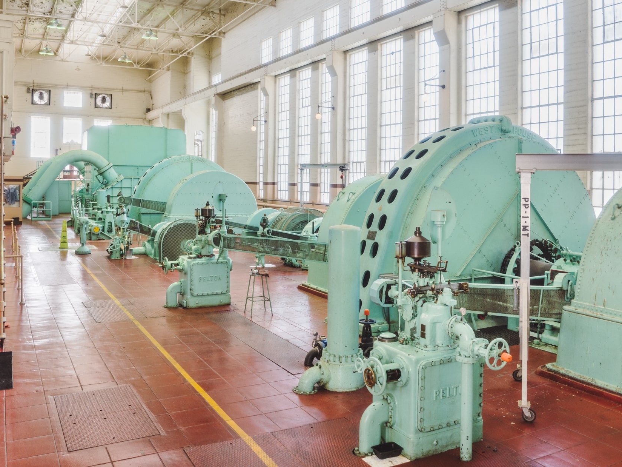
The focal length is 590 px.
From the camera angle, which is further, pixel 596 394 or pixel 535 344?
pixel 535 344

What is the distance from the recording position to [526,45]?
14.9m

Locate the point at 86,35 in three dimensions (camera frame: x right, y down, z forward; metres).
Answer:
(-12.98, -11.44, 34.10)

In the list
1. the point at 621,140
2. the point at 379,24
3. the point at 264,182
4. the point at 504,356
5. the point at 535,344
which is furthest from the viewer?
the point at 264,182

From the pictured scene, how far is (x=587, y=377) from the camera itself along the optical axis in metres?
6.19

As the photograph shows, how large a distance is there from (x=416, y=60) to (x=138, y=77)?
96.6 ft

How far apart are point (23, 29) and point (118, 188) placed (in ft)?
50.8

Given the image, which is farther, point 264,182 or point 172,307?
point 264,182

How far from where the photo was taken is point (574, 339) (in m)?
6.33

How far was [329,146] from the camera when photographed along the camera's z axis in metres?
23.0

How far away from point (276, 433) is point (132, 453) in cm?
121

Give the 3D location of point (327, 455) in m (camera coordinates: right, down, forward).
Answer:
(0.13, 1.80, 4.76)

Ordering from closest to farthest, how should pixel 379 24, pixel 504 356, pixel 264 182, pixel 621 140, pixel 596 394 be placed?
1. pixel 504 356
2. pixel 596 394
3. pixel 621 140
4. pixel 379 24
5. pixel 264 182

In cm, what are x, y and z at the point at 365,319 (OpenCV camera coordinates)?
(62, 98, 667)

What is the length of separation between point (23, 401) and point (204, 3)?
90.2 feet

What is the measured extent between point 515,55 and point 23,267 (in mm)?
13702

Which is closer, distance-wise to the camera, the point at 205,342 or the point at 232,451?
the point at 232,451

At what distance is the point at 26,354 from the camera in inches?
300

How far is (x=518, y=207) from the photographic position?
8478 mm

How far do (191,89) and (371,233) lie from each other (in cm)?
3159

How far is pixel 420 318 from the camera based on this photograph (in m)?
4.76

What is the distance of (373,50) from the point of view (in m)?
20.3

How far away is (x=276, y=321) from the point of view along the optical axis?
9514 millimetres
